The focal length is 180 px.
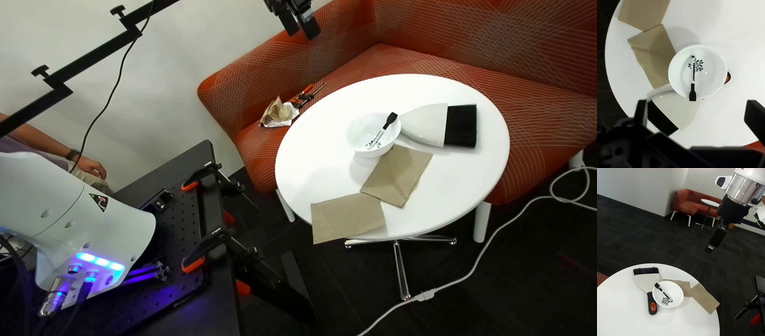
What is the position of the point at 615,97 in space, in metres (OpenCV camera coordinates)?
(-0.207, 0.041, 0.559)

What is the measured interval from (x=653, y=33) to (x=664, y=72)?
11.2cm

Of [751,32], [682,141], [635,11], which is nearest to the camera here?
[635,11]

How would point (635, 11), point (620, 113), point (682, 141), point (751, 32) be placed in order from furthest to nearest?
point (620, 113), point (682, 141), point (751, 32), point (635, 11)

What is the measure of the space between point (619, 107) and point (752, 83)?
113.1cm

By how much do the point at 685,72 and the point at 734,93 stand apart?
16.5cm

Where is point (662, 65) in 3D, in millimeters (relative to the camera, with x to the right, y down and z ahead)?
(-52, -52, 510)

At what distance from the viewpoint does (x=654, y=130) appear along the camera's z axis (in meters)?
0.601

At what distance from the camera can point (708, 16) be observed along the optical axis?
1.513 feet

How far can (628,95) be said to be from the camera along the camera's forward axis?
0.556 m

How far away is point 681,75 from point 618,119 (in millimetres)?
1145

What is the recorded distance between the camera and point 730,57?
1.675 ft

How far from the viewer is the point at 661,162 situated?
0.081 metres

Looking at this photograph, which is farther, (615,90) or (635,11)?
(615,90)

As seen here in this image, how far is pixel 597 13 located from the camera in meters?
1.115

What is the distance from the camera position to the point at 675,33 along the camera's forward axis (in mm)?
476

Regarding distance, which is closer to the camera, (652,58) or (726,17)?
(726,17)

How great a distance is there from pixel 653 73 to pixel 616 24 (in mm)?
164

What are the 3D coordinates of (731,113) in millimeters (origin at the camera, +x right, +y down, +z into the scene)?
(156, 92, 592)

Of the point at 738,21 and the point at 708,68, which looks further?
the point at 708,68

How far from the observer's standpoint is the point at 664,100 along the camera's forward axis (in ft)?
1.764

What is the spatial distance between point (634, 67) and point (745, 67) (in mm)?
311

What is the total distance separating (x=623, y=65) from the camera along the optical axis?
1.683 ft
